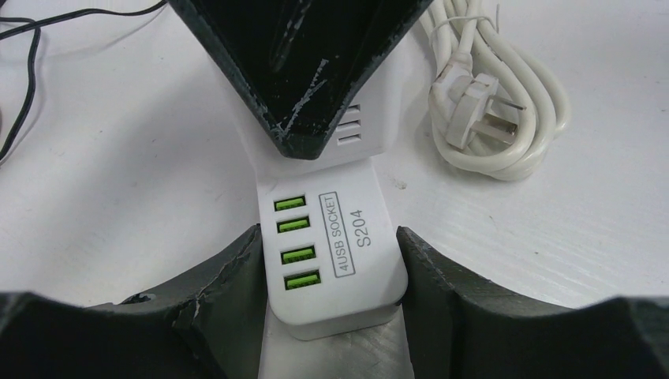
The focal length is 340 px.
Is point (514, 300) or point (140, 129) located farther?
point (140, 129)

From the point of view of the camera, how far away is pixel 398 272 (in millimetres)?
115

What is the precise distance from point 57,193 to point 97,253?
45mm

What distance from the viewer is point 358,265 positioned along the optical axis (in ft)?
0.381

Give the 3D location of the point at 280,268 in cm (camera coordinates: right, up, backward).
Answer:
(-2.0, -2.5, -11.5)

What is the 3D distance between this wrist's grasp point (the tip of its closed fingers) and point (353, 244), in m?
0.031

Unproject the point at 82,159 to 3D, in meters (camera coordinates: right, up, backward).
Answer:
(-0.136, 0.018, -0.179)

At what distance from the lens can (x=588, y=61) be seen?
205 millimetres

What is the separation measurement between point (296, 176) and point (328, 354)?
0.070m

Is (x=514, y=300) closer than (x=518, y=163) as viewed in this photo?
Yes

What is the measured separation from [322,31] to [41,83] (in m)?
0.238

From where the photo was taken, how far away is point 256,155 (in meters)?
0.111

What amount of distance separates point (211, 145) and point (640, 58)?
257 mm

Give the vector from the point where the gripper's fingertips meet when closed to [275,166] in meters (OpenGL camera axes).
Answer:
(-0.020, 0.027, 0.032)

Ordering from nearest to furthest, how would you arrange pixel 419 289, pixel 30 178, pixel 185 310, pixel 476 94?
pixel 185 310 < pixel 419 289 < pixel 476 94 < pixel 30 178

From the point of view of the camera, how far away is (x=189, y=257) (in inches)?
5.92

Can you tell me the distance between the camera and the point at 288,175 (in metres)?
0.124

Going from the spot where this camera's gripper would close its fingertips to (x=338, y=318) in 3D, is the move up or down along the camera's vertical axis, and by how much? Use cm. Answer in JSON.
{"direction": "down", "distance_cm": 2.2}

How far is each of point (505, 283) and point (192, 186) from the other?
150 mm

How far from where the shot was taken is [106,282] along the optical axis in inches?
5.73

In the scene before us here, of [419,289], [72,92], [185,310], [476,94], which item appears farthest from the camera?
[72,92]

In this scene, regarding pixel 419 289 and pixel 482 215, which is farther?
pixel 482 215

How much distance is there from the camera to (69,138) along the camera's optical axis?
7.37 inches

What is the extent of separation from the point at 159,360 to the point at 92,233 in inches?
5.20

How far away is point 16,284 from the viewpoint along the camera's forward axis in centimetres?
14.6

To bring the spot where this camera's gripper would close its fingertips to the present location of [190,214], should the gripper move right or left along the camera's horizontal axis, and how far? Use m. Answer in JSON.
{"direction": "left", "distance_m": 0.069}

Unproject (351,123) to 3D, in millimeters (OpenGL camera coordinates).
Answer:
(4, 22, -107)
